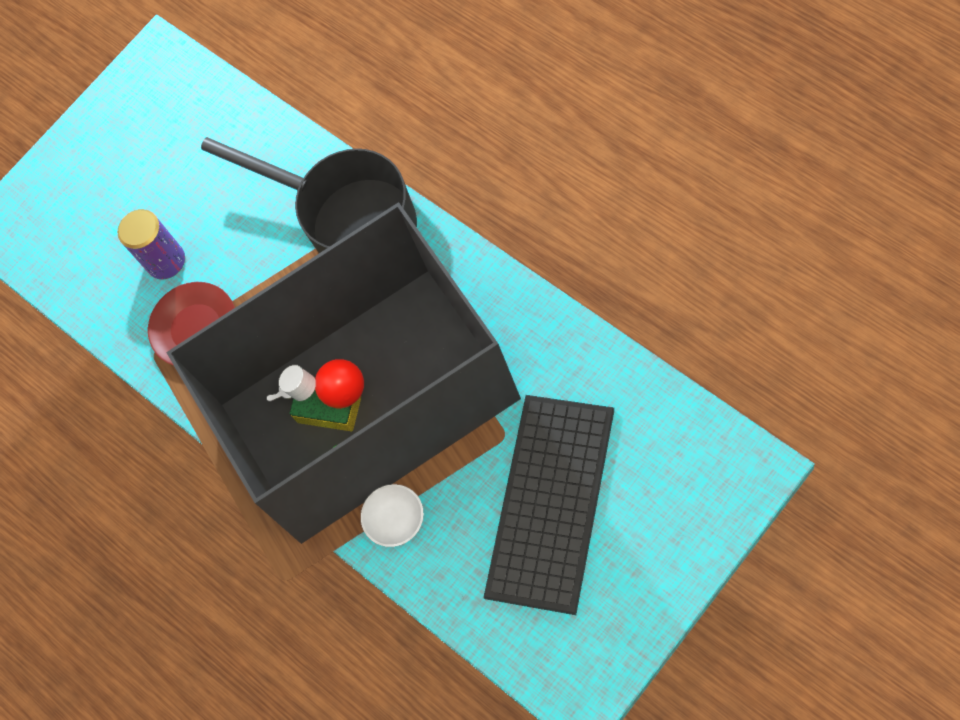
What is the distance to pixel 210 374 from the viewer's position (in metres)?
2.117

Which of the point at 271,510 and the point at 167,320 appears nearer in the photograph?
the point at 271,510

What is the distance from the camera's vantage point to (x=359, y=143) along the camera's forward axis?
317.0cm

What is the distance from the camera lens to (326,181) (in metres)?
2.273

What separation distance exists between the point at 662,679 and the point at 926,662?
1.526 ft

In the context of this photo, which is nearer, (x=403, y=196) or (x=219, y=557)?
(x=403, y=196)

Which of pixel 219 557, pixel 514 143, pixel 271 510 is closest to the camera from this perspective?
pixel 271 510

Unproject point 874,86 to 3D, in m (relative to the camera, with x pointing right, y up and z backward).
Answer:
(0.810, 0.561, -3.018)

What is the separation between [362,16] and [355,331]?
129.4 centimetres

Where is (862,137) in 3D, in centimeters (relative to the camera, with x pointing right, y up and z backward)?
(77.6, 45.1, -298.1)

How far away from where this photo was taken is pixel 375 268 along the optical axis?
2.138 meters

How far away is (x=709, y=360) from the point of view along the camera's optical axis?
2.864 metres

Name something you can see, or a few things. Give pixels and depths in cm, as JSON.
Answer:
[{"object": "pot", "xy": [332, 189], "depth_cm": 229.9}, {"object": "bowl", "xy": [392, 515], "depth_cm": 210.3}]

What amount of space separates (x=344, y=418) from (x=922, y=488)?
3.861ft

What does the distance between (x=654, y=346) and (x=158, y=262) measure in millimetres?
1061

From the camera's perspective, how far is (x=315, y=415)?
2.135m

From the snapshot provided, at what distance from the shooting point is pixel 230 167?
7.751 ft

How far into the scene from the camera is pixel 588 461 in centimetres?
207.1
